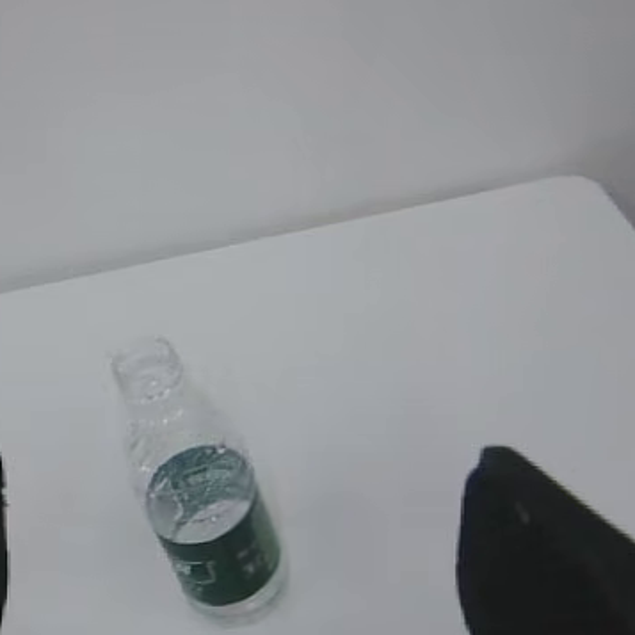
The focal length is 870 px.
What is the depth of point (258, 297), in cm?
67.1
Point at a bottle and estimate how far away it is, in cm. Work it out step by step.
Location: (196, 484)
Opposite edges: (143, 504), (247, 457)
Apparent size = √((247 − 143)² + (504 − 457)²) = 114 px
Physical size ≈ 5.4 cm
Depth = focal length × physical size / apparent size = 870 × 5.4 / 114 = 41.2 cm
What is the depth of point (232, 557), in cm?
43.2
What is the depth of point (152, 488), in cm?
41.2
